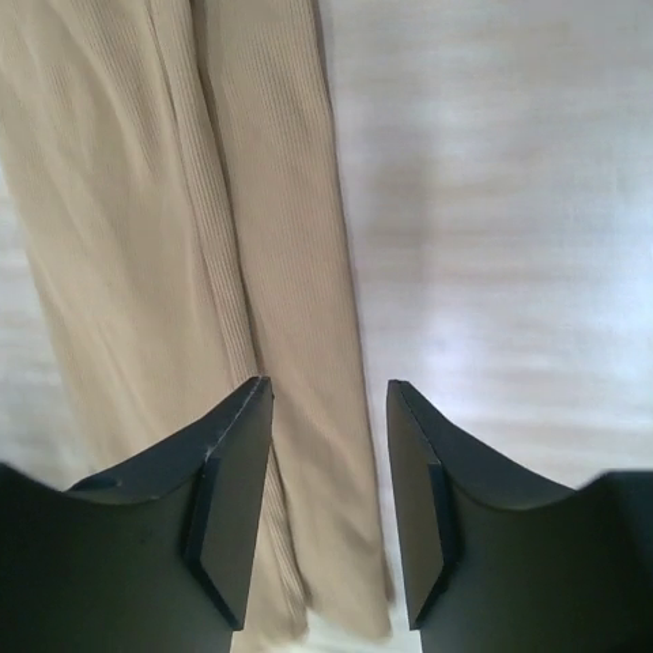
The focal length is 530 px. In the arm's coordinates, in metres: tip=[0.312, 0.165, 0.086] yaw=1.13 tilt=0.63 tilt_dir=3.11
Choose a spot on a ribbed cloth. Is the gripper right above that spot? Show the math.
Ribbed cloth: pixel (162, 128)
Going straight down, the gripper lands at: (380, 317)
Error right in the image ≈ -0.090 m
Error up in the image ≈ 0.074 m
Image right, in the arm's axes = (cos(yaw), sin(yaw)) = (cos(1.13), sin(1.13)) = (0.427, 0.904)
Image up, in the arm's axes = (-sin(yaw), cos(yaw)) = (-0.904, 0.427)
Move = error right × image right + error up × image up = -0.090 × (0.427, 0.904) + 0.074 × (-0.904, 0.427) = (-0.105, -0.050) m
Goal = tip + move = (0.312, 0.165) + (-0.105, -0.050) = (0.207, 0.115) m
Length of the move = √((-0.105)² + (-0.050)²) = 0.116 m
Lined up (within 0.02 m)? 0.116 ≥ 0.02, so no
